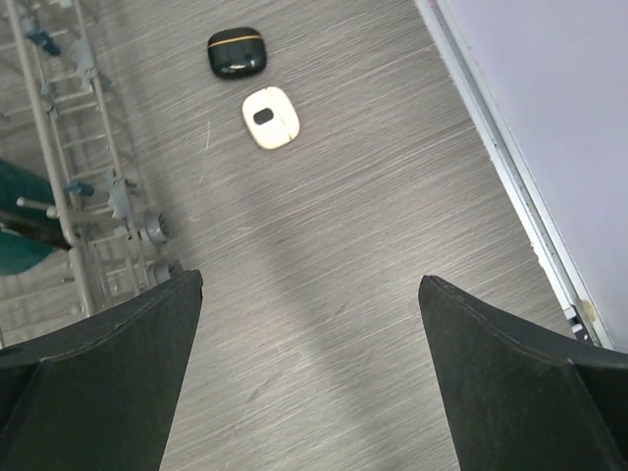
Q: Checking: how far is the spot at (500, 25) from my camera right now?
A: about 12.4 in
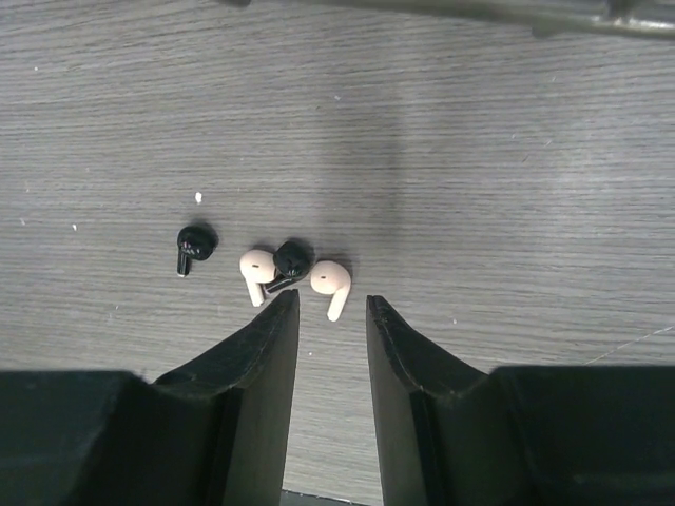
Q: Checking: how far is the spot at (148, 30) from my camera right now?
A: about 6.8 in
